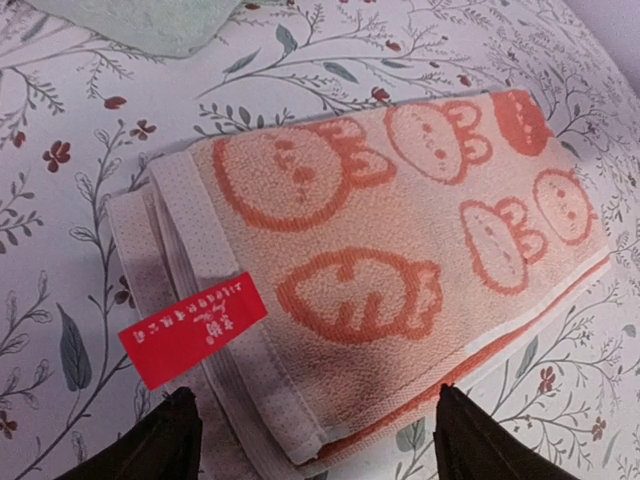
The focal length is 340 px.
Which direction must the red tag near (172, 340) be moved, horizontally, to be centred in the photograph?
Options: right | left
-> right
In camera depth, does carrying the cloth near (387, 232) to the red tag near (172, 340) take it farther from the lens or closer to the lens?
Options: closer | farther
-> closer
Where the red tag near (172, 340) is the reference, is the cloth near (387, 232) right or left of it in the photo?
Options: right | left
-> right
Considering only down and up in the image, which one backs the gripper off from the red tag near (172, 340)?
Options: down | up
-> down
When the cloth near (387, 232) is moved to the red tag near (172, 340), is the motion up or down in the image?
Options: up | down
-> down
